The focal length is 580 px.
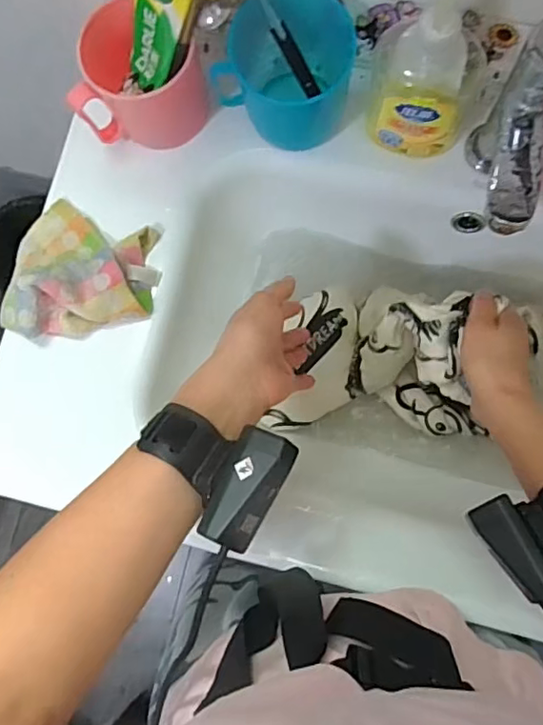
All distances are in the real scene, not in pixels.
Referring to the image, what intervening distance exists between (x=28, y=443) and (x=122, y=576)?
0.292m

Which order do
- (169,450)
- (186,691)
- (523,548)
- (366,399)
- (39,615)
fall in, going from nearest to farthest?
1. (39,615)
2. (169,450)
3. (523,548)
4. (186,691)
5. (366,399)

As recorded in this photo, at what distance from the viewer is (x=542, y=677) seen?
0.397m

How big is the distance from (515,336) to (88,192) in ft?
1.347

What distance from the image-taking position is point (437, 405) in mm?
580

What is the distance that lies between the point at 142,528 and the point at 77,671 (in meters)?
0.073

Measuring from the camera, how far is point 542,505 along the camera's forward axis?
375mm

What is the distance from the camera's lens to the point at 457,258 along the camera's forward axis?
62.5 centimetres

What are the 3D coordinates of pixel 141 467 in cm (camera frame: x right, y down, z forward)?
(-7.5, 6.0, 33.6)

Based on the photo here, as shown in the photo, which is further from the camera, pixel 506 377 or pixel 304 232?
pixel 304 232

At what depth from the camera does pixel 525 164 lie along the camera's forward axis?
1.396 ft

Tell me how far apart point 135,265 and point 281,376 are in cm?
20.6

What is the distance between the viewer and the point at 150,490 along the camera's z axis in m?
0.326

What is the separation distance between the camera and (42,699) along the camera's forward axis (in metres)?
0.276

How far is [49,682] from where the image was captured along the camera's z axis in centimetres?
28.0

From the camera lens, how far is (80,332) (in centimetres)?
52.5

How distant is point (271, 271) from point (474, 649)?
1.272ft

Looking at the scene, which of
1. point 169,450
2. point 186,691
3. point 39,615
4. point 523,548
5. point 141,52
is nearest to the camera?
point 39,615

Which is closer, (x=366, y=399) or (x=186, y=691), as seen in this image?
(x=186, y=691)

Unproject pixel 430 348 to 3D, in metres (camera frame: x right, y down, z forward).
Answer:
(0.130, -0.012, 0.468)

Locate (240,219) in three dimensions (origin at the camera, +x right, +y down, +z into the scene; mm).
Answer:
(-33, -152, 608)

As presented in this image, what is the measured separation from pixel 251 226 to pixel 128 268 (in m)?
0.152
